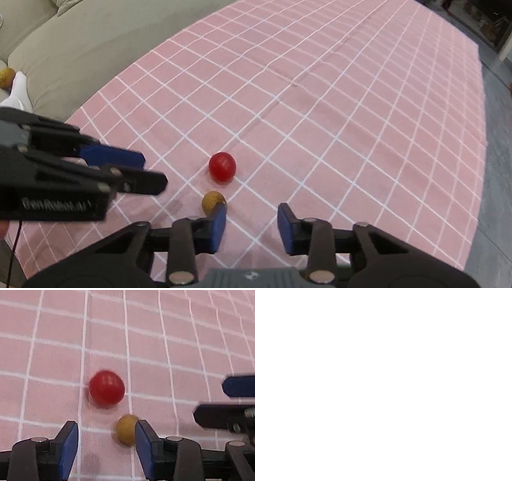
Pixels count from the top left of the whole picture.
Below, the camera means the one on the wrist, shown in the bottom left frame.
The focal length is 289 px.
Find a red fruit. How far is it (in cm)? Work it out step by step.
Location: (106, 388)
Opposite edges: (91, 376), (119, 402)
Size in pixels = sqrt((119 - 91)**2 + (402 - 376)**2) = 38 px
Physical size ~ 3.1 cm
Depth = focal length * physical size / size in pixels = 289 * 3.1 / 38 = 23.6 cm
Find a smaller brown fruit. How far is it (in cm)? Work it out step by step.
Location: (127, 429)
Opposite edges: (123, 444), (127, 414)
Size in pixels = sqrt((127 - 123)**2 + (444 - 414)**2) = 30 px
Physical size ~ 2.4 cm
Depth = focal length * physical size / size in pixels = 289 * 2.4 / 30 = 23.1 cm
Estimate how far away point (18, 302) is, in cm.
27.0
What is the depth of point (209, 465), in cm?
9.0
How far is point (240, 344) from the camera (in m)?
0.355
